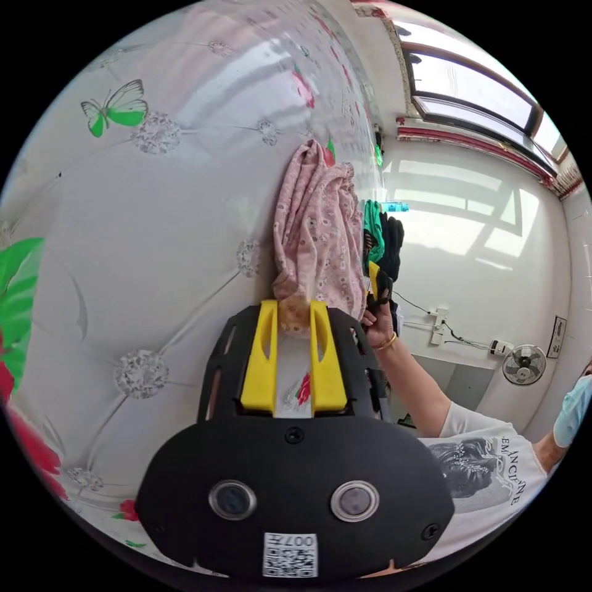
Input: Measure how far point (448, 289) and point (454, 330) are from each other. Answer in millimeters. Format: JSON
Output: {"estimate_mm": 449}
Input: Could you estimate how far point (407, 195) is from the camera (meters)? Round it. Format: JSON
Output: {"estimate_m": 1.52}
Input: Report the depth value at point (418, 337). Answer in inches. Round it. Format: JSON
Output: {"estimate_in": 62}
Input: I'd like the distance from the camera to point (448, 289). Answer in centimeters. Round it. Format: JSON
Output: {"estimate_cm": 141}
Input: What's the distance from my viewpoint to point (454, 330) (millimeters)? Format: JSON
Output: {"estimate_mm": 1397}
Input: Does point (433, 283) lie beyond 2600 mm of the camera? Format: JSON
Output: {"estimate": false}
